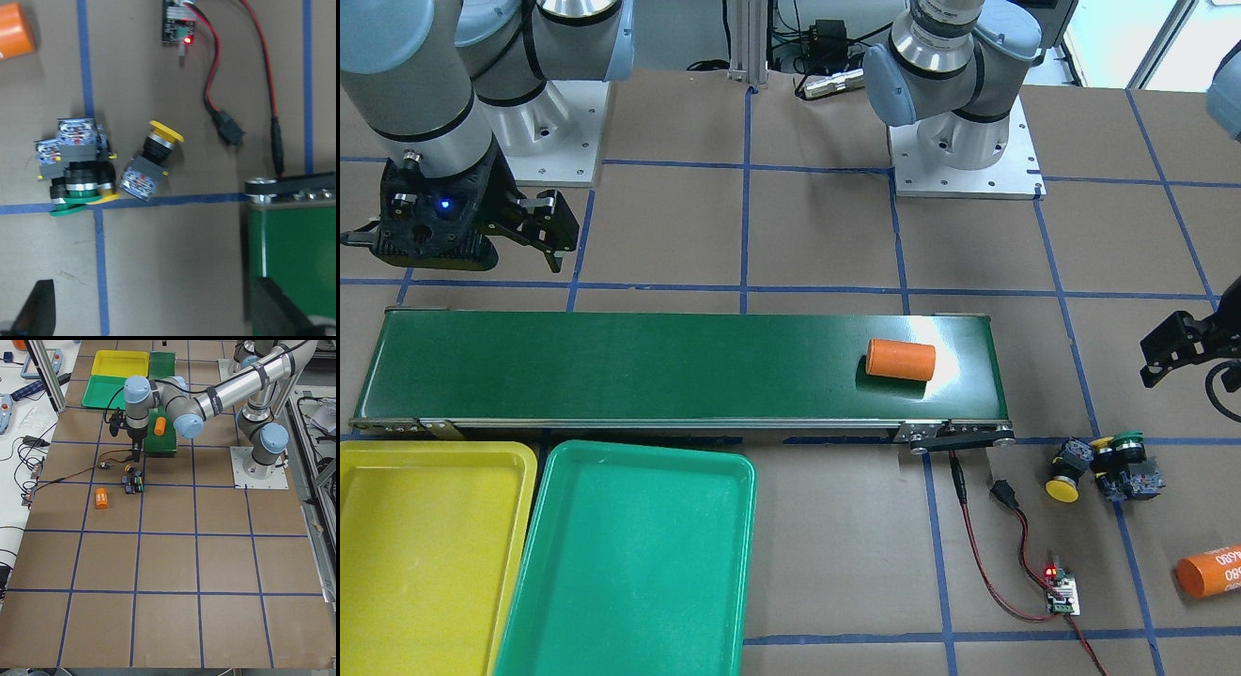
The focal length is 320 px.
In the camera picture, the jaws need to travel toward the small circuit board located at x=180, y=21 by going up.
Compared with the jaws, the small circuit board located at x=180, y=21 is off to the right.
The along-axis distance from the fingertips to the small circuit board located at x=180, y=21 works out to 0.201 m.
